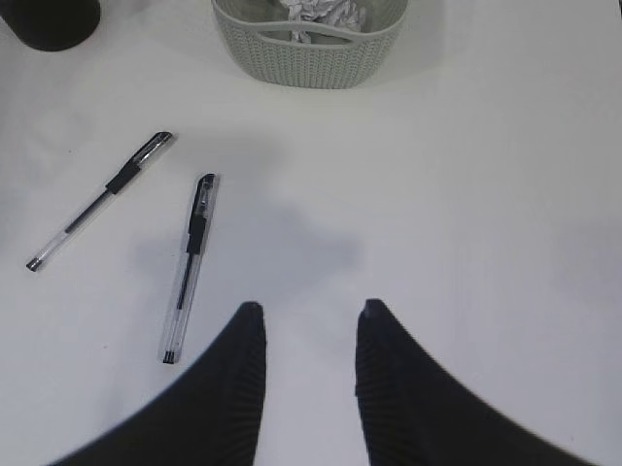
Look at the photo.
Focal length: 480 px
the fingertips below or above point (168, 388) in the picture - Above
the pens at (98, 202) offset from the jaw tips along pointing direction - 25.9 centimeters
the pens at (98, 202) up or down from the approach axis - Down
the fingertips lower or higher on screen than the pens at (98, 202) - Lower
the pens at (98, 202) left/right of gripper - Left
